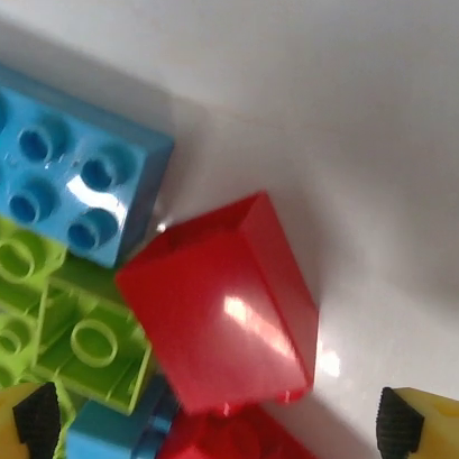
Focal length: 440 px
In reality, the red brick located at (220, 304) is 1.6 inches wide.
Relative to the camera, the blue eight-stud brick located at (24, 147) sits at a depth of 3.9 inches.
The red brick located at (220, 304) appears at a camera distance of 3.6 inches.
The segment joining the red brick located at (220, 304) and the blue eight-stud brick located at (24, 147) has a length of 2.2 inches.
